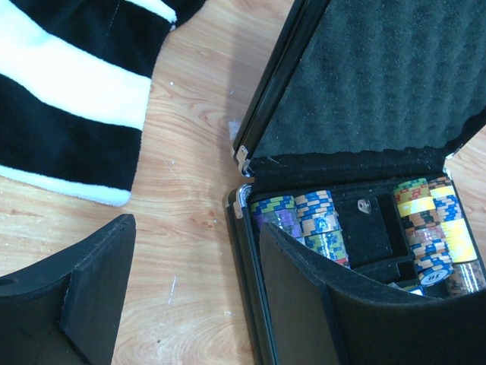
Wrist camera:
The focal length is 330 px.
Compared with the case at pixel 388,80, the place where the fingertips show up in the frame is lower.
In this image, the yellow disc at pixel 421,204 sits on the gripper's right.
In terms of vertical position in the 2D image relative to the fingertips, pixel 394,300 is further down.
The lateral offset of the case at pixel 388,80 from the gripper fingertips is 15 cm right.
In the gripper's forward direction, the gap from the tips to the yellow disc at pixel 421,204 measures 13 cm.
